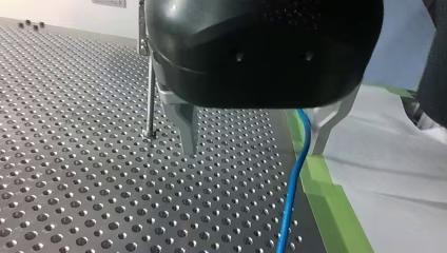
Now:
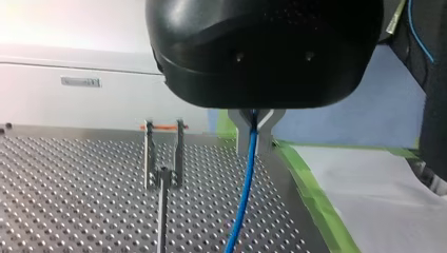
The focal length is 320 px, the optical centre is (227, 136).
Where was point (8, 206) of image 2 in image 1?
[38, 77]
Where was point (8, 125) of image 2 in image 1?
[41, 24]
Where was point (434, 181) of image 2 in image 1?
[421, 118]
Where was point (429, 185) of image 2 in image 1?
[417, 121]
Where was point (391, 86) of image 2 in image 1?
[410, 33]
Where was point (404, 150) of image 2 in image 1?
[403, 91]
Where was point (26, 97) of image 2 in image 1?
[60, 11]
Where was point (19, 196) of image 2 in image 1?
[47, 72]
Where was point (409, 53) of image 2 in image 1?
[435, 0]
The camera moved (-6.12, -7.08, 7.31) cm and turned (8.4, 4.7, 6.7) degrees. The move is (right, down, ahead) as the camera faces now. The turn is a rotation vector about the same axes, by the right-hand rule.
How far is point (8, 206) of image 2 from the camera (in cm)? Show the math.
In image 1: (38, 77)
Lens distortion: small
Corrected for the turn = (38, 77) rotated by (-8.4, -4.7, -6.7) degrees = (0, 147)
Disparity in y = 147 - 206 = -59 px
Pixels from centre = 147 - 136 = 11 px
Depth = (focal length · move down - pixels from centre · move ahead) / disparity = (320 · (-7.08) - 11 · 7.31) / (-59) = (-2265.6 - 80.41) / (-59) = -2346.01 / (-59) = 39.8 cm
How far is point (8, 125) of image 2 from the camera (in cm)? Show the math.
In image 1: (41, 24)
Lens distortion: small
Corrected for the turn = (41, 24) rotated by (-8.4, -4.7, -6.7) degrees = (2, 94)
Disparity in y = 94 - 125 = -31 px
Pixels from centre = 94 - 136 = -42 px
Depth = (focal length · move down - pixels from centre · move ahead) / disparity = (320 · (-7.08) - (-42) · 7.31) / (-31) = (-2265.6 - (-307.02)) / (-31) = -1958.58 / (-31) = 63.2 cm
